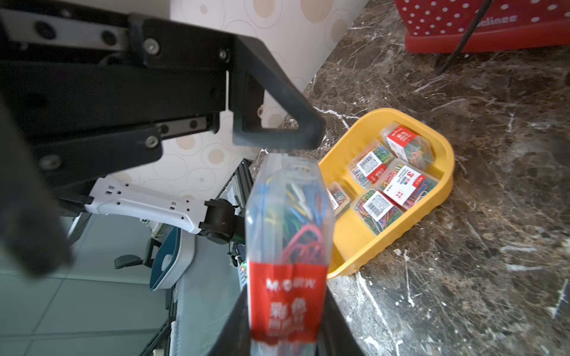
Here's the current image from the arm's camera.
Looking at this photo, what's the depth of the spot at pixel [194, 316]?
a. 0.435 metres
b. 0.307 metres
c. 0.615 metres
c
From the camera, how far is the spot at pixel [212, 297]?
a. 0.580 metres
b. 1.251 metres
a
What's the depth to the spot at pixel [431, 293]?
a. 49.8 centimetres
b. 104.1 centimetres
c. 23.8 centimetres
c
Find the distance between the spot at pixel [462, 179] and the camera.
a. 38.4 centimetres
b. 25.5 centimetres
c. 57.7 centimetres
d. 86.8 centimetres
b
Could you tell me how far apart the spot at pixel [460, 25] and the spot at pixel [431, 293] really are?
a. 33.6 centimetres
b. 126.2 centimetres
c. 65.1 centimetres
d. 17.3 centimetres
a
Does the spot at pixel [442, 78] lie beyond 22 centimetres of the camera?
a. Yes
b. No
a
